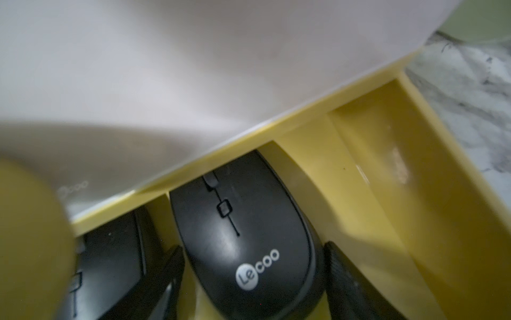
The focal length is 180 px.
Up/down (gripper camera) from the gripper axis to the glossy black oval mouse - up
